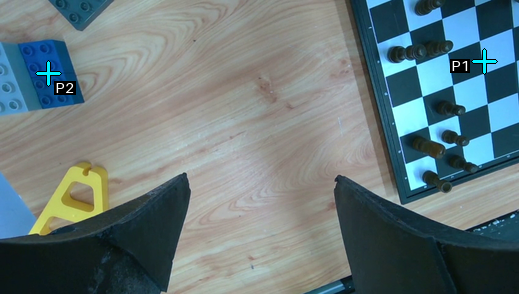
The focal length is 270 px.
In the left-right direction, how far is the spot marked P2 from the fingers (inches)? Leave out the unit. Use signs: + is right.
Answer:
-8.5
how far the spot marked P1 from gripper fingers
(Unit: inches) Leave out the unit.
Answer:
11.8
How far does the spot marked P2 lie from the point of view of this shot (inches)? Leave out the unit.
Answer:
10.4
